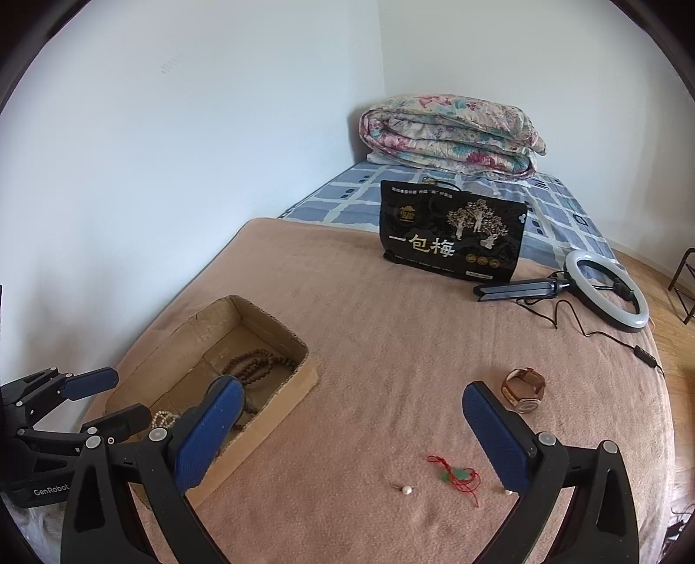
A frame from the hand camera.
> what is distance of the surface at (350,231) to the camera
From where the picture was taken, the surface at (350,231) is about 55.7 cm away.
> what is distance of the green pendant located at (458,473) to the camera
From where the picture was taken, the green pendant located at (458,473) is about 21.4 cm away.
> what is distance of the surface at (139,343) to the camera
From where the picture was taken, the surface at (139,343) is about 36.2 cm away.
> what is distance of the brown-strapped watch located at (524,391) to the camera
From where the picture was taken, the brown-strapped watch located at (524,391) is about 27.3 cm away.
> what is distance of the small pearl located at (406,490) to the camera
From where the picture was taken, the small pearl located at (406,490) is about 20.8 cm away.
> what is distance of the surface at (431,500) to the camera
From where the picture was taken, the surface at (431,500) is about 20.0 cm away.
